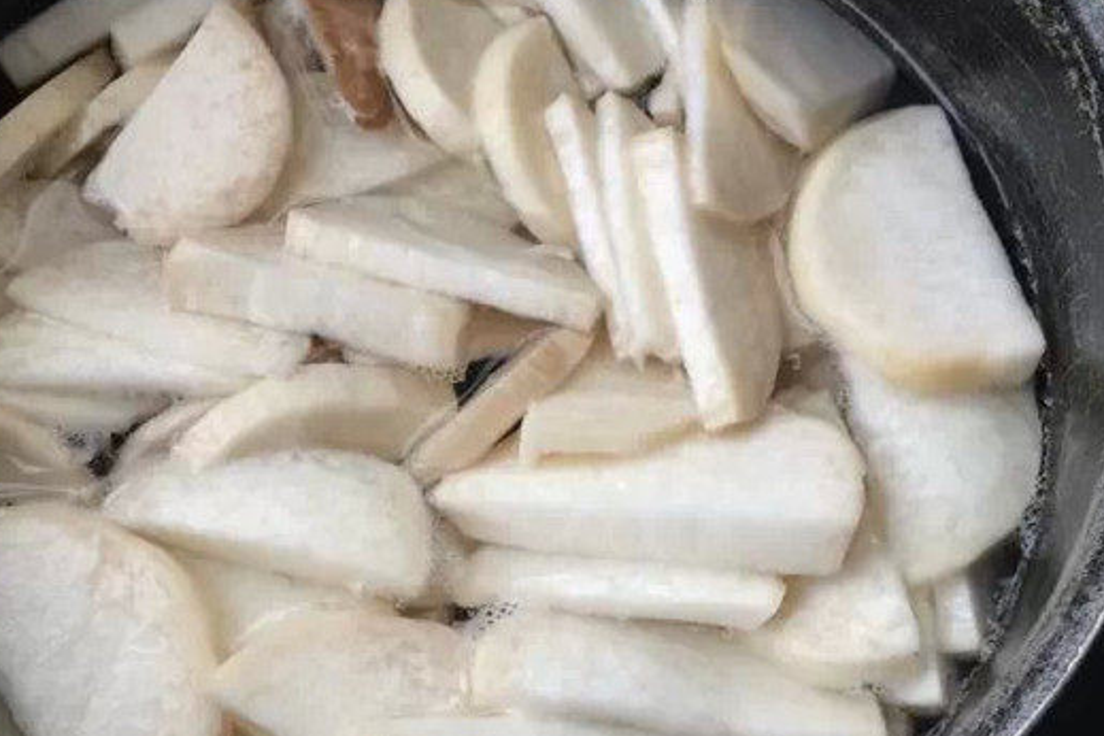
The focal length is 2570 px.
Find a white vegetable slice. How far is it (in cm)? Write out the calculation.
Pixel: (679, 500)
Opposite edges: (437, 505), (858, 496)
Apparent span = √((858 − 437)² + (505 − 496)²) = 421 px
True span ≈ 7.4 cm
Distance = focal length × true span ÷ apparent span = 2570 × 7.4 ÷ 421 = 45.2 cm
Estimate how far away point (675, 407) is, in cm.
45.9
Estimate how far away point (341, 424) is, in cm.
46.6
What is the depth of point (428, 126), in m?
0.485
